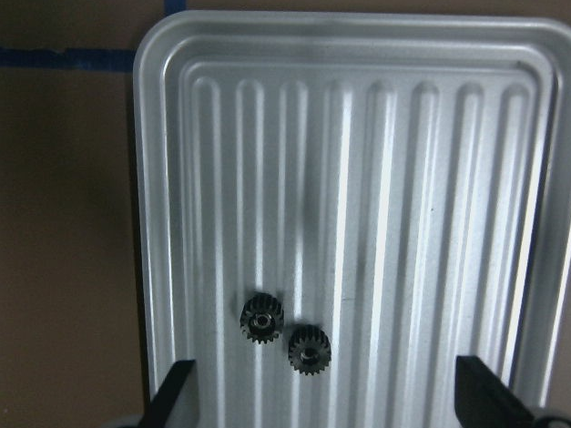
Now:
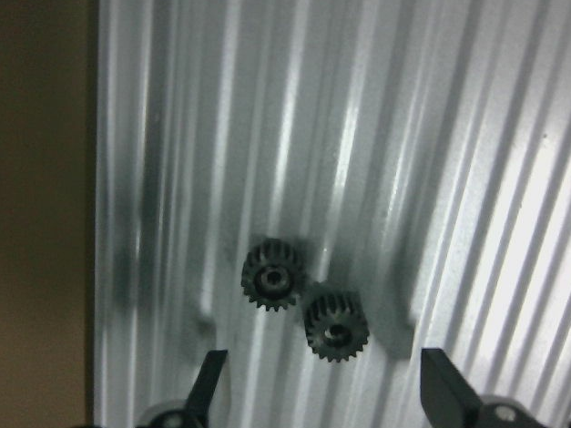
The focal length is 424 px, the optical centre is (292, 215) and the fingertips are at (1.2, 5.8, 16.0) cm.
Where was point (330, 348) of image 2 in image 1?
[305, 365]
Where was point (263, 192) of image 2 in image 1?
[249, 264]
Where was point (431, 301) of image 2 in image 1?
[375, 326]
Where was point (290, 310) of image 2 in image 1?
[277, 341]
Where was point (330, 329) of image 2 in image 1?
[305, 352]
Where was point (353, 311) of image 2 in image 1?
[317, 338]
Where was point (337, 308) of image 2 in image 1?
[306, 337]
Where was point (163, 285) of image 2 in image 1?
[190, 331]
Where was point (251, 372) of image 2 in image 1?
[257, 388]
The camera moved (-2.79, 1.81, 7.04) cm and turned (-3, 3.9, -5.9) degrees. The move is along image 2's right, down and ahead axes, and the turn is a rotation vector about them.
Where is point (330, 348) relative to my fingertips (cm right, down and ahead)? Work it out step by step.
Match in image 1: (305, 365)
Lens distortion: small
With the camera's turn undone = (305, 365) rotated by (3, -3.9, 5.9) degrees = (262, 340)
Parallax in x = 262 - 330 = -68 px
Pixels from centre = 262 - 292 = -30 px
Depth = (focal length * move right - pixels from centre * move ahead) / parallax = (424 * (-2.79) - (-30) * 7.04) / (-68) = (-1182.96 - (-211.2)) / (-68) = -971.76 / (-68) = 14.3 cm
Right of the camera = (x - centre x) * depth / focal length = (330 - 292) * 14.3 / 424 = 1.3 cm
Down from the camera = (y - centre y) * depth / focal length = (348 - 215) * 14.3 / 424 = 4.5 cm
Offset = (right, down, depth) - fingertips = (1.3, 4.5, 14.3) - (1.2, 5.8, 16.0) = (0.1, -1.3, -1.7) cm
Between the fingers? maybe
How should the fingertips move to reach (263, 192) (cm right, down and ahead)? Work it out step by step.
Match in image 1: (249, 264)
Lens distortion: small
With the camera's turn undone = (249, 264) rotated by (3, -3.9, 5.9) degrees = (216, 236)
Parallax in x = 216 - 263 = -47 px
Pixels from centre = 216 - 292 = -76 px
Depth = (focal length * move right - pixels from centre * move ahead) / parallax = (424 * (-2.79) - (-76) * 7.04) / (-47) = (-1182.96 - (-535.04)) / (-47) = -647.92 / (-47) = 13.8 cm
Right of the camera = (x - centre x) * depth / focal length = (263 - 292) * 13.8 / 424 = -0.9 cm
Down from the camera = (y - centre y) * depth / focal length = (192 - 215) * 13.8 / 424 = -0.7 cm
Offset = (right, down, depth) - fingertips = (-0.9, -0.7, 13.8) - (1.2, 5.8, 16.0) = (-2.1, -6.5, -2.2) cm
Between the fingers? no
